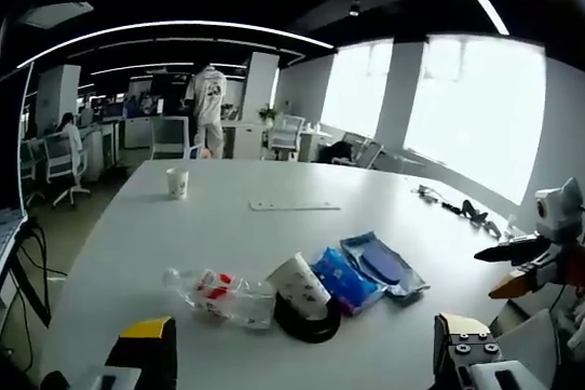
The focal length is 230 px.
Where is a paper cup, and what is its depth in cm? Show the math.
Position in the image: (298, 285)
Opposite edges: (289, 302), (317, 278)
Apparent size = √((317 − 289)² + (302 − 278)²) = 37 px
True size ≈ 5.2 cm
Depth = focal length × true size / apparent size = 230 × 5.2 / 37 = 32.3 cm
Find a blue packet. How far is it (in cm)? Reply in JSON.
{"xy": [353, 291], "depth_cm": 37.3}
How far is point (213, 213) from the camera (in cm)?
57.5
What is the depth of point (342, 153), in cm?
277.8
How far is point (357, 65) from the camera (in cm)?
336.2
